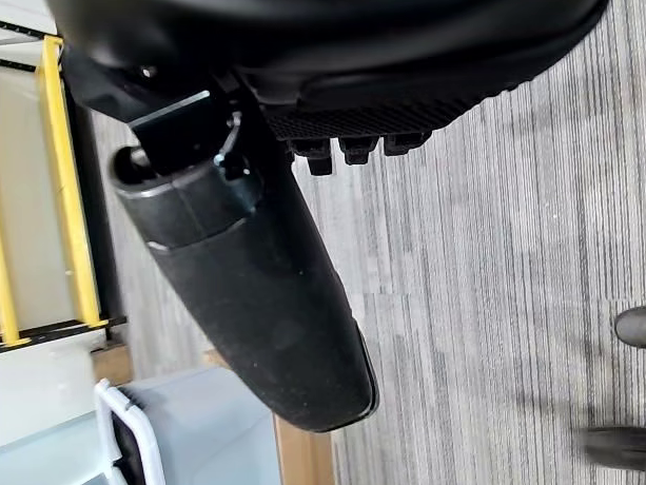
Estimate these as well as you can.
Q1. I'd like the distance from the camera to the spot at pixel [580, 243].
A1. I'd estimate 524 millimeters.

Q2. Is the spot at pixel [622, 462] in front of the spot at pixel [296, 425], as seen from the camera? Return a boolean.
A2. false

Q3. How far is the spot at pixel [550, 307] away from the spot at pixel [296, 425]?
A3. ~622 millimeters

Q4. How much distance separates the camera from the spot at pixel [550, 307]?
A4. 556 millimeters or so.

